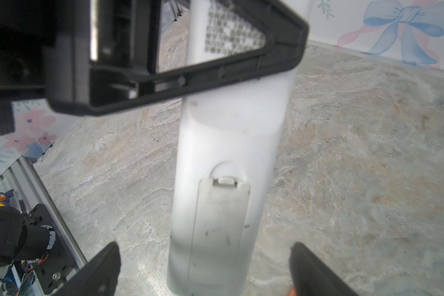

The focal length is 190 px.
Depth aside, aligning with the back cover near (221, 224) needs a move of 0.9 cm right and 1.0 cm up.
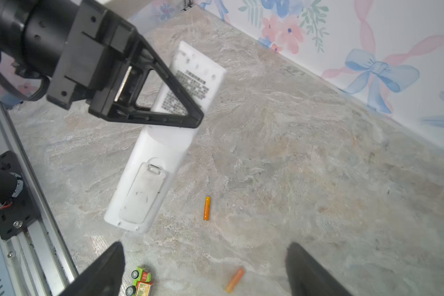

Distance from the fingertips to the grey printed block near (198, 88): 12.6 cm.
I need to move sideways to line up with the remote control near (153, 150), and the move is 4.7 cm left.
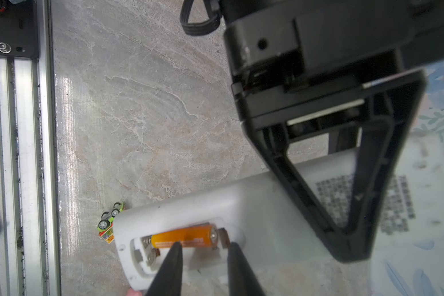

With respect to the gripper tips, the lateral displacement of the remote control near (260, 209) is 3.1 cm right.
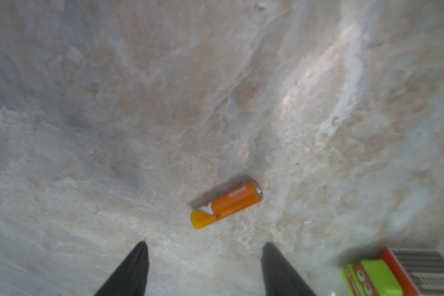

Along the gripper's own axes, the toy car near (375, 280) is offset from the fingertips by 10.5 cm right, 3.5 cm down and 0.6 cm forward.
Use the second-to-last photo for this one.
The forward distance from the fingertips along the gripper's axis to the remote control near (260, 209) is 1.5 cm.
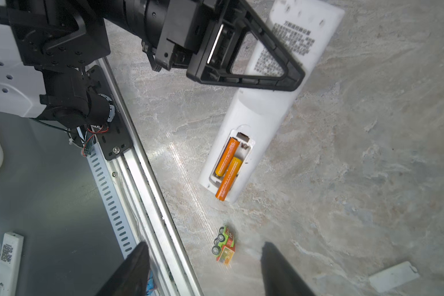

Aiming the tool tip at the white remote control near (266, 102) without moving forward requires 5.4 cm right and 4.3 cm up.
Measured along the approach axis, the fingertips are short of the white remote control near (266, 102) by 9.9 cm.
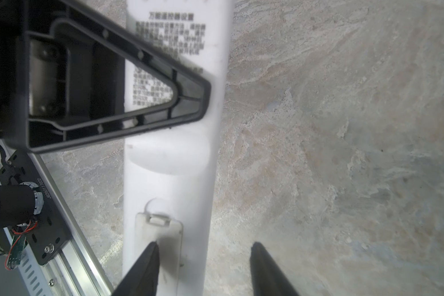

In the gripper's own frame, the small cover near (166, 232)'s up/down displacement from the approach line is 0.8 cm up.
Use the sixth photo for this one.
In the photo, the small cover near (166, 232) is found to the left of the gripper.
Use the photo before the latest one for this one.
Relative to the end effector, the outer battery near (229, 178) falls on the right.
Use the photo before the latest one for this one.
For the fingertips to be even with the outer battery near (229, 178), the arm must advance 9.4 cm.
